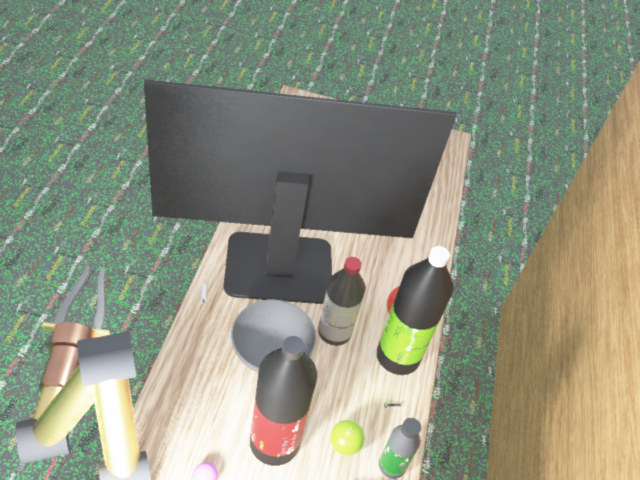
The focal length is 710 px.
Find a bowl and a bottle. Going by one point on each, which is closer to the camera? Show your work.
Bowl: pixel (269, 330), depth ≈ 137.1 cm
Bottle: pixel (400, 448), depth ≈ 113.7 cm
Depths: 113.7 < 137.1
Closer to the camera: bottle
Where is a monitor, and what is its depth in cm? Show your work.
Position in the image: (288, 175)
Opposite edges: (150, 184), (421, 212)
Apparent span = √((421 − 150)² + (212 − 184)²) = 272 px
Physical span ≈ 50.3 cm
Depth = focal length × physical span ÷ apparent span = 710 × 50.3 ÷ 272 = 131.3 cm
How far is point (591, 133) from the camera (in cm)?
302.7
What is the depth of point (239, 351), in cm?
131.0
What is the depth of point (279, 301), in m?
1.356
